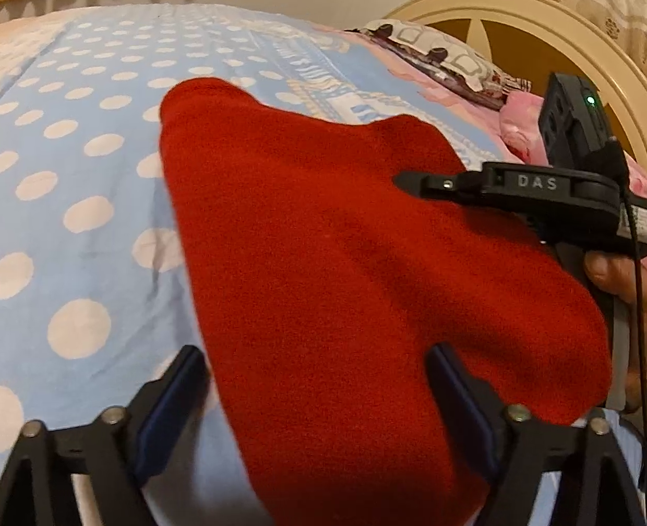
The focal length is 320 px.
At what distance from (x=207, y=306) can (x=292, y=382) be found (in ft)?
0.14

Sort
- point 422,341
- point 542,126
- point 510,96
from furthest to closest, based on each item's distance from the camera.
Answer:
1. point 510,96
2. point 542,126
3. point 422,341

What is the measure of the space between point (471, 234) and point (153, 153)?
0.683 ft

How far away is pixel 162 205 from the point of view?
6.43 inches

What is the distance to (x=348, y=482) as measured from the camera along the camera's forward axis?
77mm

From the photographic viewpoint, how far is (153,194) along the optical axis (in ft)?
0.54

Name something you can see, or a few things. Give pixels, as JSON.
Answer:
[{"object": "blue polka-dot bedspread", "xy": [36, 200]}, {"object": "curved headboard", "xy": [584, 43]}]

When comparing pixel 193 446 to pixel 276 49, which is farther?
pixel 276 49

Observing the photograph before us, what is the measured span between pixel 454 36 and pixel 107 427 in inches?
59.60

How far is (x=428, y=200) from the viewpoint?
19.0 centimetres

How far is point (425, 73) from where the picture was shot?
829 mm

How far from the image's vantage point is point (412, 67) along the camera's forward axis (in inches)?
32.05

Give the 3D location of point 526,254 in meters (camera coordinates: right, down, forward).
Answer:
(0.106, -0.004, 0.143)

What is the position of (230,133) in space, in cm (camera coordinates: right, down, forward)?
(-5.2, -7.4, 16.5)

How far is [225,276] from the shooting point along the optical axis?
11.3 centimetres

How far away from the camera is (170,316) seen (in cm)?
12.5

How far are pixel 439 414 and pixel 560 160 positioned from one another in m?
0.19

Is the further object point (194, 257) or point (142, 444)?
point (194, 257)
